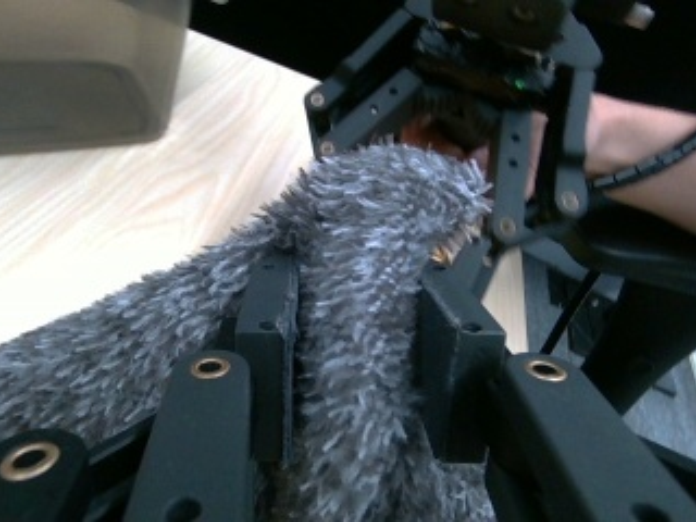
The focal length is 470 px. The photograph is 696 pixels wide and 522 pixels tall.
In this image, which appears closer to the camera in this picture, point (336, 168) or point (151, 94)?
point (336, 168)

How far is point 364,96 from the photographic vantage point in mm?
196

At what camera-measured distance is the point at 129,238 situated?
0.26 metres

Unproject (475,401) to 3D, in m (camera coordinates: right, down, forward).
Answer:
(0.020, 0.023, 0.078)

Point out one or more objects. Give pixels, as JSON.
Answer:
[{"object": "grey cloth", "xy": [172, 349]}]

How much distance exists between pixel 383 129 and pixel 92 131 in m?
0.22

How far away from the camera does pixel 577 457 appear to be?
0.06 meters

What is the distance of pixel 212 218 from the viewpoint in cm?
29.7

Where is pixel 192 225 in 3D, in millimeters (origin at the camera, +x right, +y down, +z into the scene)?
(-97, -22, 287)

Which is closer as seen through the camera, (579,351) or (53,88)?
(53,88)

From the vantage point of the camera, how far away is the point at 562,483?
0.05 m

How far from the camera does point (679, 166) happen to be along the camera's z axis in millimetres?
329

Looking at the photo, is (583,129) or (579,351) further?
(579,351)

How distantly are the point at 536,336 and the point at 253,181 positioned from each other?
1.22m

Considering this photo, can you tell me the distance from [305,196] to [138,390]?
6.3cm

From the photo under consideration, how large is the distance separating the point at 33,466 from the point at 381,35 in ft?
0.60

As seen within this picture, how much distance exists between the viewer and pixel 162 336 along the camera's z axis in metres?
0.11

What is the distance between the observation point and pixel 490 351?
7.8 cm
